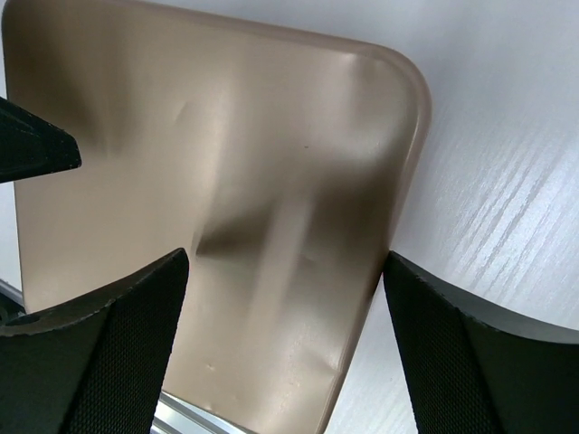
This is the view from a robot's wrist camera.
<question>I need to know: is pixel 353,100 nearer the camera than pixel 65,217 is?</question>
<answer>yes</answer>
<question>How far is pixel 428,389 from me, looking through this camera?</question>
<answer>about 101 millimeters</answer>
<question>the depth at pixel 240,290?</question>
<answer>about 152 millimeters</answer>
<question>Nearer to camera: pixel 76,130, or pixel 77,311?</question>
<answer>pixel 77,311</answer>
<question>Pixel 498,396 is how far from the camera?</question>
<answer>about 67 millimeters</answer>
<question>Compute the norm of the vector from pixel 353,100 to pixel 77,311.</question>
<answer>about 101 millimeters</answer>
<question>How far is pixel 498,396 to pixel 76,130?</question>
<answer>about 177 millimeters</answer>
<question>Find the distance between pixel 65,217 and pixel 240,290.</question>
<answer>about 94 millimeters</answer>
